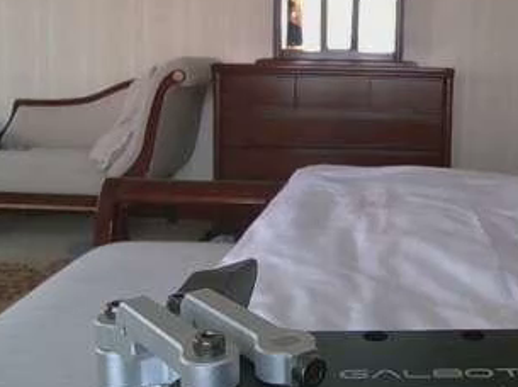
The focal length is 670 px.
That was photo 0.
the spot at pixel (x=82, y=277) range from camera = 1.5 metres
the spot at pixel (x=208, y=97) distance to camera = 3.4 metres
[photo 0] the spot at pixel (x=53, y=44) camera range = 3.8 metres
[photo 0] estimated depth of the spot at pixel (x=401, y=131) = 3.1 metres
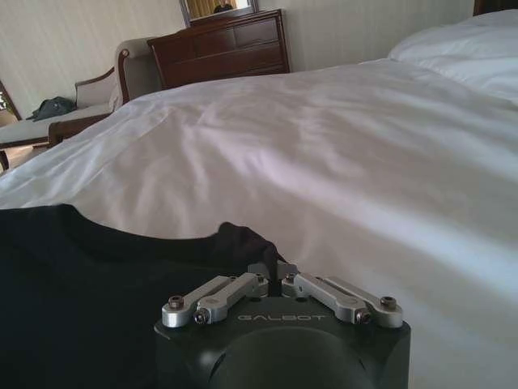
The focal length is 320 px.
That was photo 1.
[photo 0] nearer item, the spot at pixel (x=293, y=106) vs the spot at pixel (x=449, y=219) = the spot at pixel (x=449, y=219)
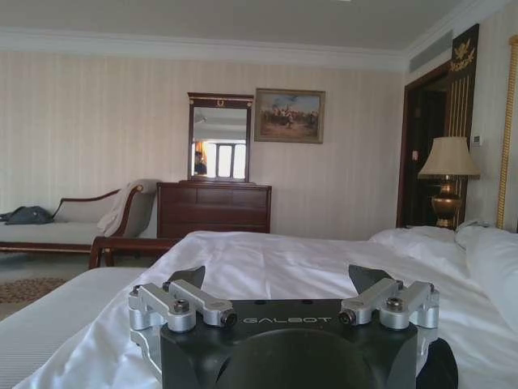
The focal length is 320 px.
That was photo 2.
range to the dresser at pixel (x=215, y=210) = 3.2 metres
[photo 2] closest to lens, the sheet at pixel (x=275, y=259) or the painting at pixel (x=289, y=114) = the sheet
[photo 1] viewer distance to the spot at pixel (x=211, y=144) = 0.6 metres
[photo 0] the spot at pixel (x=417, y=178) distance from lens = 1.6 metres
